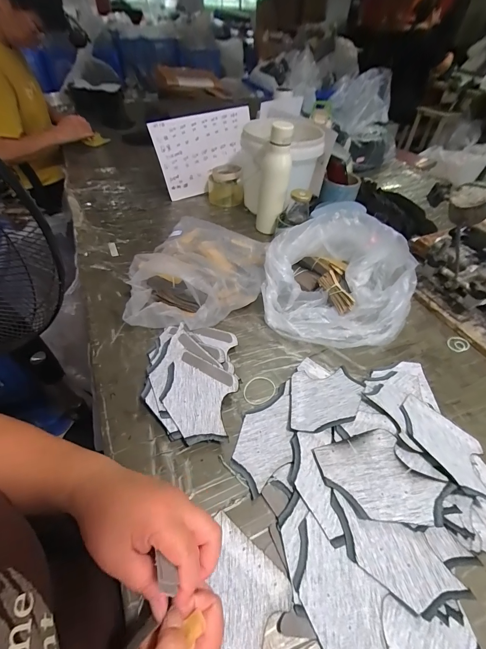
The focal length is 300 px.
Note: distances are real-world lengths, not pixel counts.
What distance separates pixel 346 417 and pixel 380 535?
0.441 ft

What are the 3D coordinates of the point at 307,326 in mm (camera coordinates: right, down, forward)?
(117, 4, 533)

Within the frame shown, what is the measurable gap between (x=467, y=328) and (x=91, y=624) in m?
0.693

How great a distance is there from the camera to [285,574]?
0.305 m

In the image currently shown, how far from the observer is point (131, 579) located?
0.754ft

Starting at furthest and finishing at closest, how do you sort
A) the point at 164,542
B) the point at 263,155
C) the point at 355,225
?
the point at 263,155, the point at 355,225, the point at 164,542

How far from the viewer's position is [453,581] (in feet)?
0.953

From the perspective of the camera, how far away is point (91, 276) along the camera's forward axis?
60.9 centimetres

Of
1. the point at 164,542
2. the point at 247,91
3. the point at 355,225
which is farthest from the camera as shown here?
the point at 247,91

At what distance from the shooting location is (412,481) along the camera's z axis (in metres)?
0.348

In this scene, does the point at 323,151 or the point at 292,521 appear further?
the point at 323,151

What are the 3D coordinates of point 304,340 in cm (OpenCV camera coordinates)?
(11.0, 2.8, 52.5)

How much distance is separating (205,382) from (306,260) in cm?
35.4

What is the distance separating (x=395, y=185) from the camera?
1042mm

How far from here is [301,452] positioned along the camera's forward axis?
38.5 centimetres

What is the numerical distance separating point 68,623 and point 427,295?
734 mm

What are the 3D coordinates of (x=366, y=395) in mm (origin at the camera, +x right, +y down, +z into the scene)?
(184, 106, 438)

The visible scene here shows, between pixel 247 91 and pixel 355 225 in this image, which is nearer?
pixel 355 225

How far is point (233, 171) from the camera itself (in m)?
0.872

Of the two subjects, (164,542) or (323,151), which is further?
(323,151)

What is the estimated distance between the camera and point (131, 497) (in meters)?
0.244

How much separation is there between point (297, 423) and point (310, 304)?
9.55 inches
